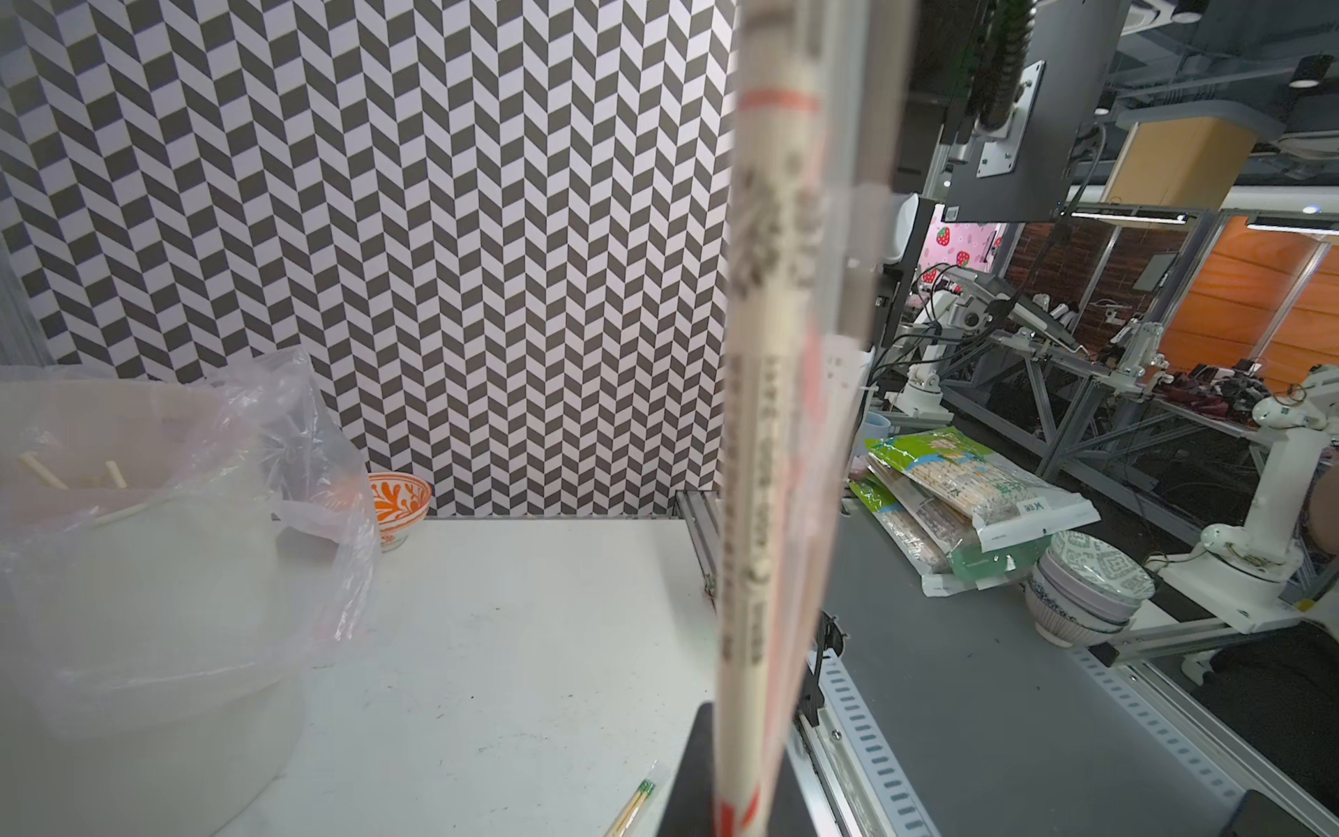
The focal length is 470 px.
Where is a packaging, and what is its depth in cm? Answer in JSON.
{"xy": [178, 585], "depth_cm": 23.9}
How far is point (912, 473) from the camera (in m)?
0.73
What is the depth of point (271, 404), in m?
0.30
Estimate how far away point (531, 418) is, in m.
0.67
